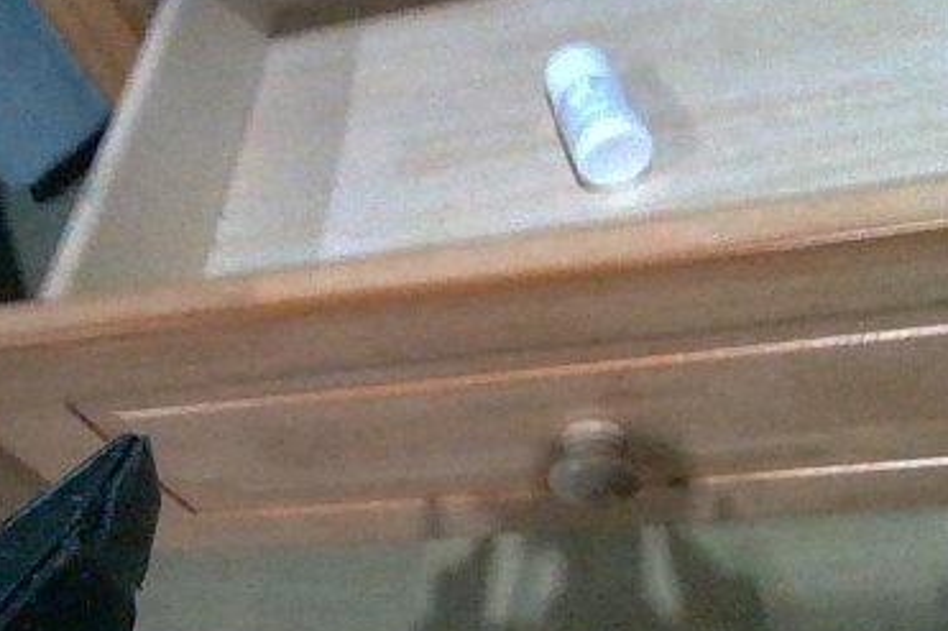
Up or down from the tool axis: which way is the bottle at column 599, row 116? Down.
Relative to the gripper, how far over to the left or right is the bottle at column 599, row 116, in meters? Right by 0.041 meters.
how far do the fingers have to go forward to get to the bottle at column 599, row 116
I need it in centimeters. 28.0 centimeters.
